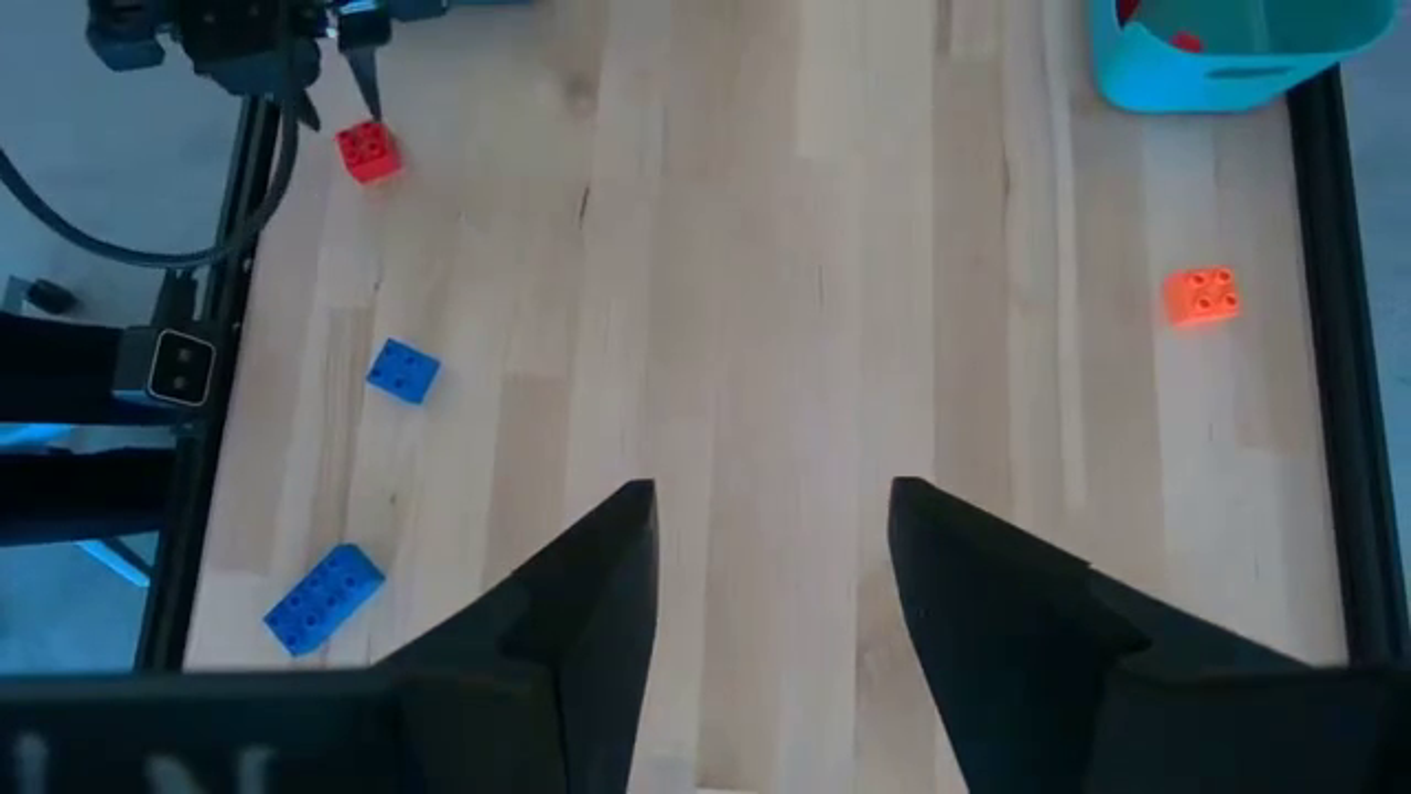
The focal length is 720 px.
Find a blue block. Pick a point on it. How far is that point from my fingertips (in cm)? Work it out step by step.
Where the fingertips would meet: pixel (773, 515), depth ≈ 10.9 cm
Blue block: pixel (345, 576), depth ≈ 44.7 cm
Ahead = object depth − fingertip depth = 44.7 − 10.9 = 33.8 cm
Right of the fingertips ≈ -23.5 cm
Down from the fingertips ≈ 9.7 cm
Distance = √(ahead² + right² + down²) = √(33.8² + (-23.5)² + 9.7²) = 42.3 cm
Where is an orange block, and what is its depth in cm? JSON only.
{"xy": [1202, 294], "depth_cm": 45.4}
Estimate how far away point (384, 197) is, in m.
0.514
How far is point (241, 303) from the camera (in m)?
0.505
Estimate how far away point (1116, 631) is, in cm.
6.3
